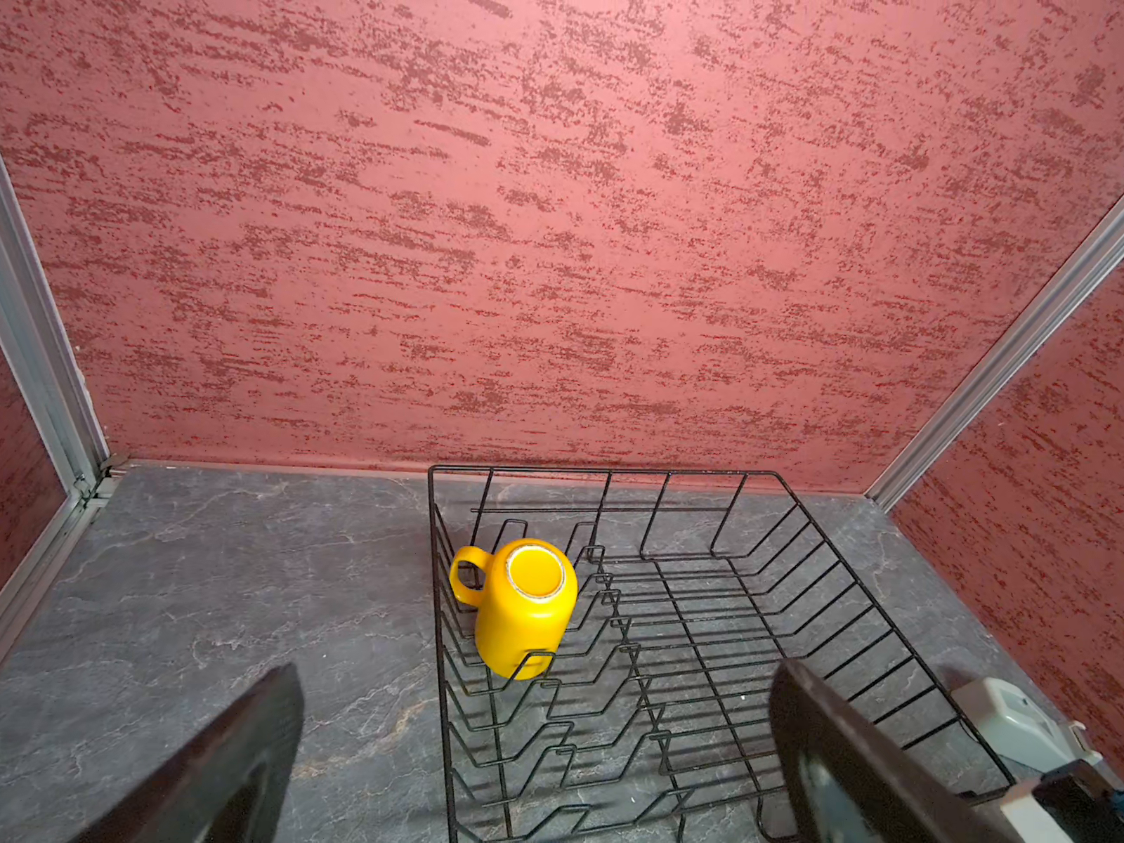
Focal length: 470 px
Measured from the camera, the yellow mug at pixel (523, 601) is 15.0 in away.
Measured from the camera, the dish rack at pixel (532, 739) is 15.4 in away.
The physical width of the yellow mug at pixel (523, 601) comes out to 3.6 in.
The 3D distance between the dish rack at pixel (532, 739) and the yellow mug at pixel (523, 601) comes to 4.4 in.
